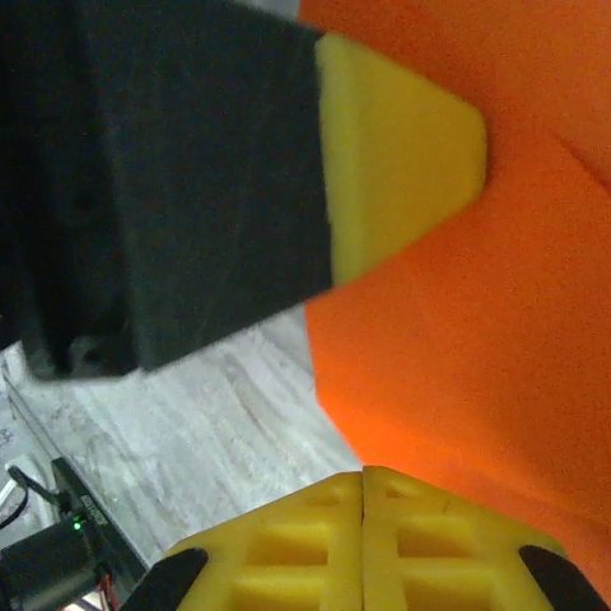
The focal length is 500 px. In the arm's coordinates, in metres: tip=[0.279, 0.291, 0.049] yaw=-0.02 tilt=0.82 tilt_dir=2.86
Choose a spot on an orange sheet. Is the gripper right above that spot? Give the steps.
Orange sheet: at (504, 365)
Going straight down, the gripper lands at: (462, 433)
Gap right in the picture ~ 0.010 m
Gap up in the picture ~ 0.019 m
Picture right, in the arm's axes = (cos(yaw), sin(yaw)) = (cos(-0.02), sin(-0.02)) = (1.000, -0.020)
Picture up, in the arm's axes = (-sin(yaw), cos(yaw)) = (0.020, 1.000)
Move = gap right * picture right + gap up * picture up = 0.010 * (1.000, -0.020) + 0.019 * (0.020, 1.000) = (0.010, 0.019) m
Target = tip + move = (0.279, 0.291) + (0.010, 0.019) = (0.289, 0.310) m
Length of the move = sqrt(0.010**2 + 0.019**2) = 0.021 m
Lined up (within 0.02 m)? 0.021 >= 0.02, so no
